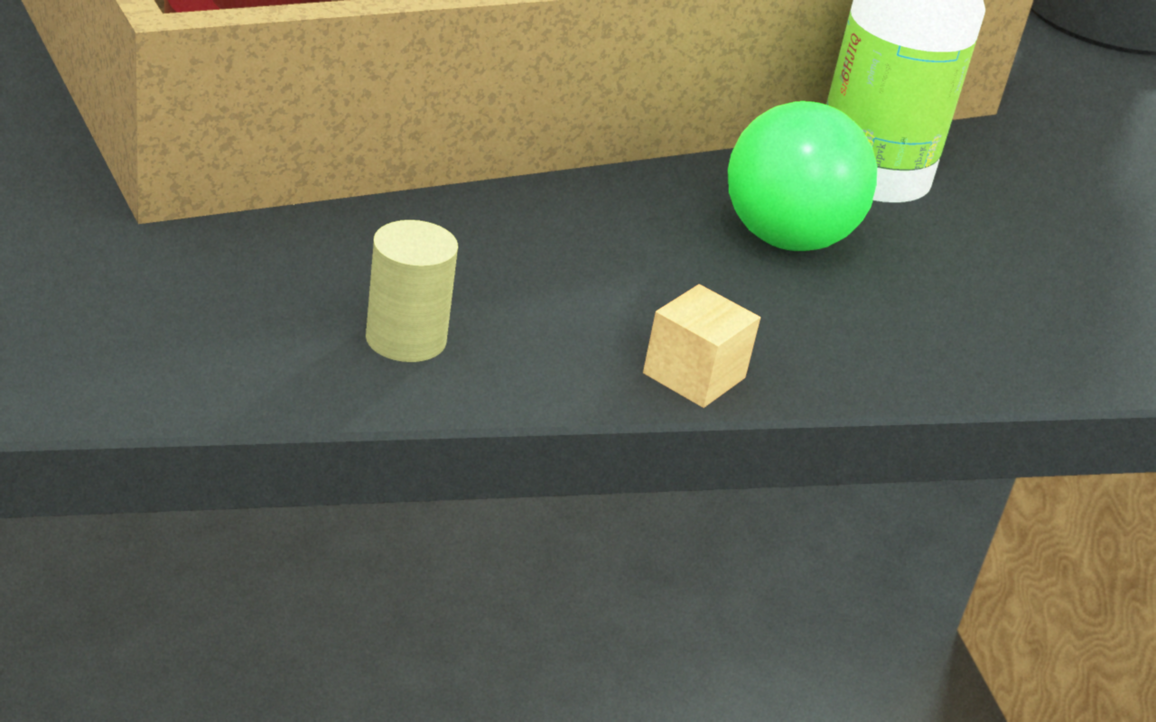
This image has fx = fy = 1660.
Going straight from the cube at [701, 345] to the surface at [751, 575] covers 110.7 cm.
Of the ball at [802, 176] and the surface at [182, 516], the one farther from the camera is the surface at [182, 516].
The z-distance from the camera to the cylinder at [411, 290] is 53.7 cm.
